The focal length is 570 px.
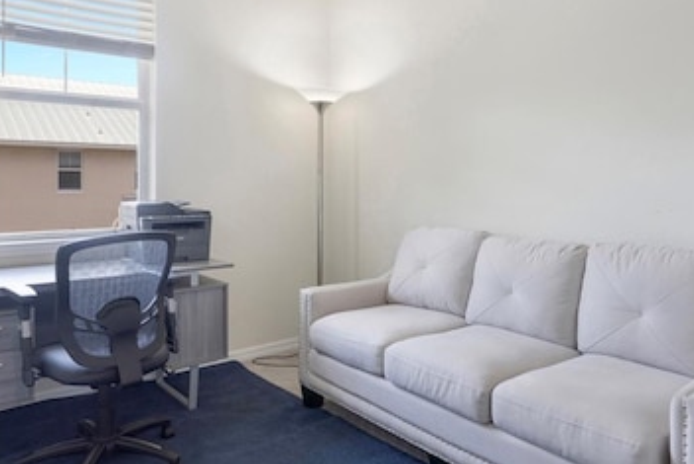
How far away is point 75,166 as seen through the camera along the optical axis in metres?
3.37

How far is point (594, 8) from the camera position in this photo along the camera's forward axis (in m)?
2.70

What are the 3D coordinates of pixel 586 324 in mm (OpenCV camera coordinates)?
(1033, 389, 2498)

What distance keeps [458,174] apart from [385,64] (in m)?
1.01

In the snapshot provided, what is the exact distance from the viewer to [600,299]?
8.08ft

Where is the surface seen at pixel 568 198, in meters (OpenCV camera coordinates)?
(1.13, -0.18, 2.90)

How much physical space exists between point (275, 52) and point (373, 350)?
239 centimetres

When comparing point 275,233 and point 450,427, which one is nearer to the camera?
point 450,427

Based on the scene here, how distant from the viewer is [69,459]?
8.78 ft

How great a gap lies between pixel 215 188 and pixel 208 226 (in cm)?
61

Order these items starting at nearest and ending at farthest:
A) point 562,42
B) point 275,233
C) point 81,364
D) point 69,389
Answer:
point 81,364, point 562,42, point 69,389, point 275,233

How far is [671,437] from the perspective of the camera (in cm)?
172

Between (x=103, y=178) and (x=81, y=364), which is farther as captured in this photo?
(x=103, y=178)

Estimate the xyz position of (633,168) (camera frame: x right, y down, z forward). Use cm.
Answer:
(134, -30, 263)

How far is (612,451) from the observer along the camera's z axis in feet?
5.83

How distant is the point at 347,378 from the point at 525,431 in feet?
3.41

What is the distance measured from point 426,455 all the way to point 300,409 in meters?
0.80

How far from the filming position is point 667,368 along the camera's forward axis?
7.25 ft

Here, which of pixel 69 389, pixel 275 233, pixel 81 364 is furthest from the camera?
pixel 275 233

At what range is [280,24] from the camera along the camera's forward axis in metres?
4.06

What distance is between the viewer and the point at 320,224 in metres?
4.17

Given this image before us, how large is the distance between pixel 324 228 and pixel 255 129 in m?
0.94

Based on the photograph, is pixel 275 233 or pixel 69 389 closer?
pixel 69 389
